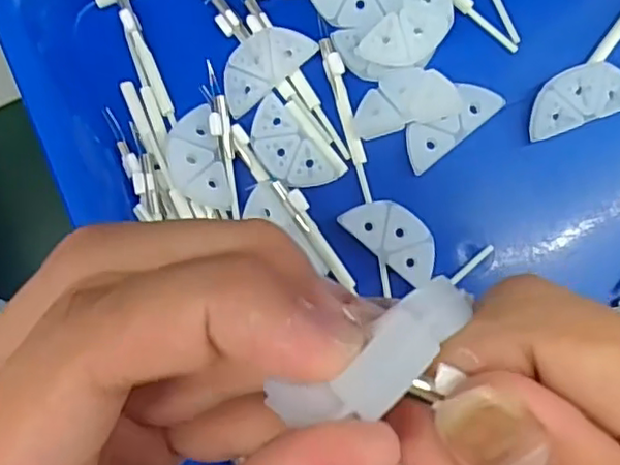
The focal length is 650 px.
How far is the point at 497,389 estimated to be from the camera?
100 millimetres

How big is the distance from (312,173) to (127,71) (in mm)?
81

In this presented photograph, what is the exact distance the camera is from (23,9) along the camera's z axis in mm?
235

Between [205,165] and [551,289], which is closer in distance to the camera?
[551,289]

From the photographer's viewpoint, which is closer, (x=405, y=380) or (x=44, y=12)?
(x=405, y=380)

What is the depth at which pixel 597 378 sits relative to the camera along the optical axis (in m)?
0.103

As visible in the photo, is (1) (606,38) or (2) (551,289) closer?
(2) (551,289)

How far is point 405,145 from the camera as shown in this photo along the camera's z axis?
239 millimetres

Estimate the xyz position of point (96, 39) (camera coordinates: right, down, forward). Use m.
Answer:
(-0.082, -0.074, 0.252)

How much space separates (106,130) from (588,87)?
175 millimetres

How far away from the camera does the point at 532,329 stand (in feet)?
0.351

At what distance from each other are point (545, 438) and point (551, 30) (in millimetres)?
182

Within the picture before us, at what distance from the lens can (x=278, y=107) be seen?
242 mm

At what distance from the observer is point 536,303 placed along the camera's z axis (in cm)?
11.0

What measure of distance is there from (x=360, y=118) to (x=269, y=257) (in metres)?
0.138

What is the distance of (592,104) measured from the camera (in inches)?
9.00

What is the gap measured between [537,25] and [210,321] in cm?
19.5

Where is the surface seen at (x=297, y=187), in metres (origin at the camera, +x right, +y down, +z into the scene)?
(-0.005, -0.016, 0.239)

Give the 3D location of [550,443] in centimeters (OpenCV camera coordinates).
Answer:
(3.7, 3.2, 10.0)

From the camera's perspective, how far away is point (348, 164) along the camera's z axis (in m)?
0.243

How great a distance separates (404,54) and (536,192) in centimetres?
7.1
